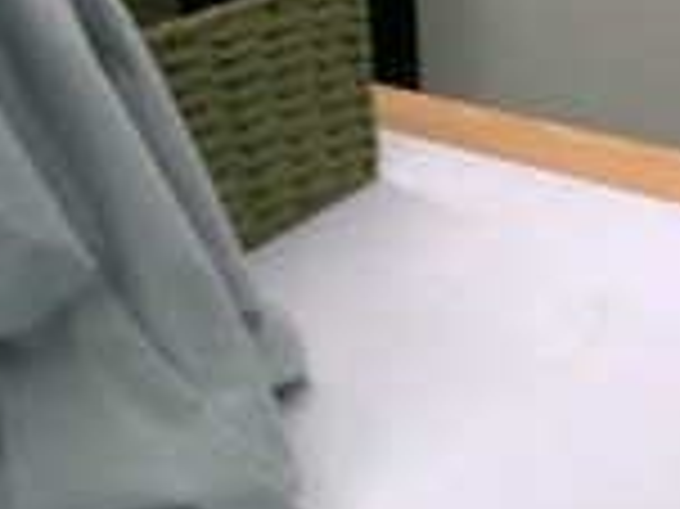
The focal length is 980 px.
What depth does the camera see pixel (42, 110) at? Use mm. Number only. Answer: 302
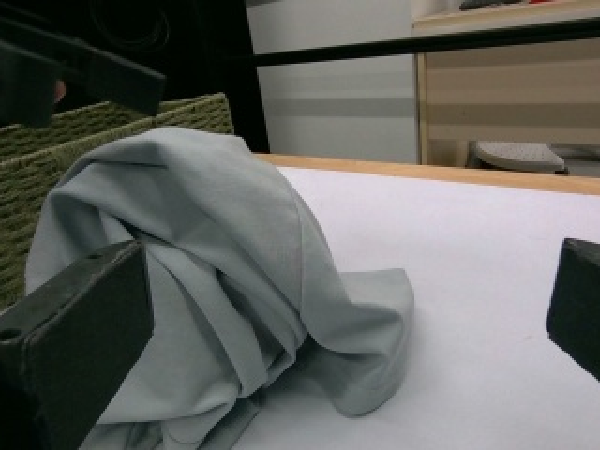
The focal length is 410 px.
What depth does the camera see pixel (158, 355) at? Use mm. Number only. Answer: 204
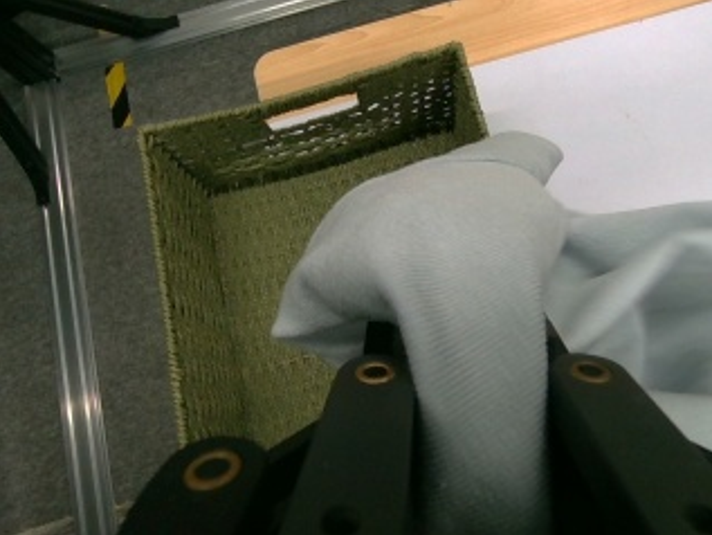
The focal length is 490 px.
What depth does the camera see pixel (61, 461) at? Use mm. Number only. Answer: 1152
